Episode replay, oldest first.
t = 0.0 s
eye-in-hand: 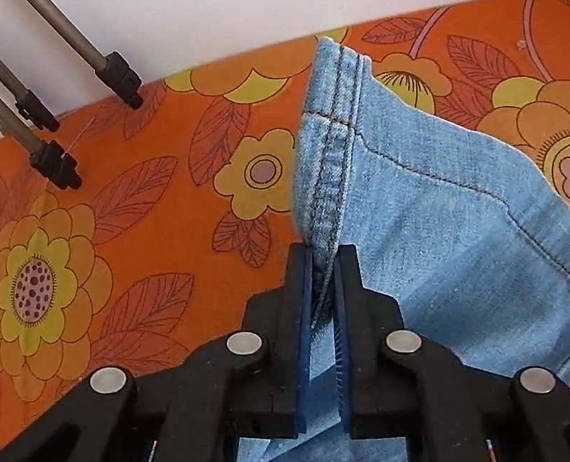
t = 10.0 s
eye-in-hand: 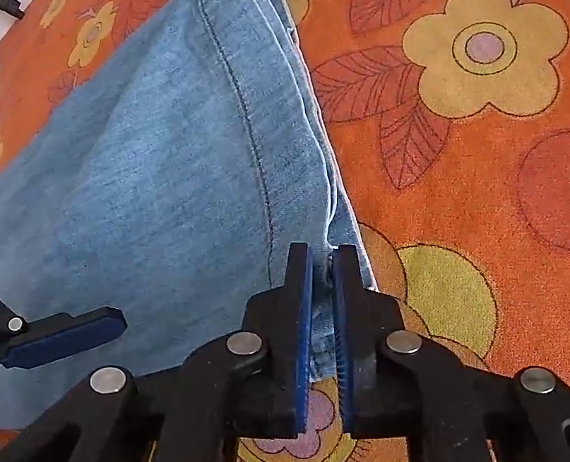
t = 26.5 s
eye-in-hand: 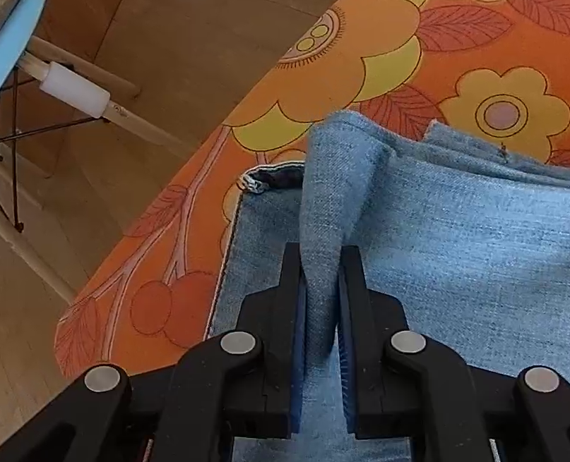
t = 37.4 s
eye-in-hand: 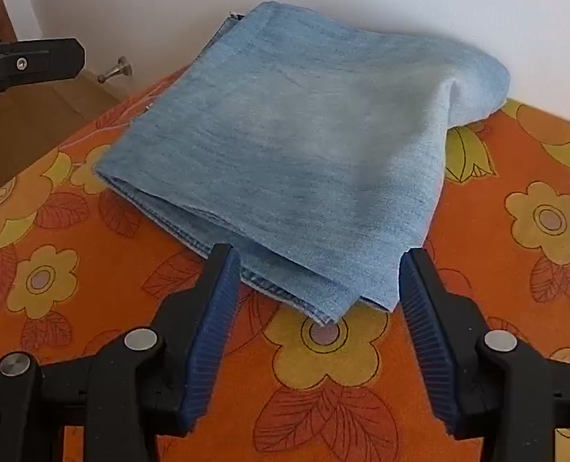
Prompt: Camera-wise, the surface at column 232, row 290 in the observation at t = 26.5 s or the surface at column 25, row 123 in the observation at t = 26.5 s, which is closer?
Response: Closer: the surface at column 232, row 290 in the observation at t = 26.5 s

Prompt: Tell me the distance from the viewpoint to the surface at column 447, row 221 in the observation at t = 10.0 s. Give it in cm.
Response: Around 14.7 cm.

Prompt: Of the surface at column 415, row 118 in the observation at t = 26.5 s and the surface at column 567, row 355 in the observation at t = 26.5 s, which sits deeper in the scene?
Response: the surface at column 415, row 118 in the observation at t = 26.5 s

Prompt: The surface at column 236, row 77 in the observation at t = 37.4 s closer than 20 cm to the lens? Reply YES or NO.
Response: NO

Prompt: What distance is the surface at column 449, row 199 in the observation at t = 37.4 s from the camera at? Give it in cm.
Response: It's about 28.8 cm away.

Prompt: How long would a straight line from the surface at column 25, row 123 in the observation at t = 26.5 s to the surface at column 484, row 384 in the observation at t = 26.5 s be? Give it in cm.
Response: ~107.1 cm

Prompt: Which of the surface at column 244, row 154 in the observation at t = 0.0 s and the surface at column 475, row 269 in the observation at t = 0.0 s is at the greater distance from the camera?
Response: That's the surface at column 244, row 154 in the observation at t = 0.0 s.

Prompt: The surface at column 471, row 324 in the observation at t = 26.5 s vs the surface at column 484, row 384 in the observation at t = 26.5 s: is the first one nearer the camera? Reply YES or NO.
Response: NO

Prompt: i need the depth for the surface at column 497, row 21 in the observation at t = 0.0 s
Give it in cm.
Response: That's 28.1 cm.

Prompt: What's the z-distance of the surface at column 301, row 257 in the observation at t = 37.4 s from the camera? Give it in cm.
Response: Close to 23.7 cm.

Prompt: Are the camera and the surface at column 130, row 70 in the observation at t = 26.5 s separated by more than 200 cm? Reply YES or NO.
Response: NO

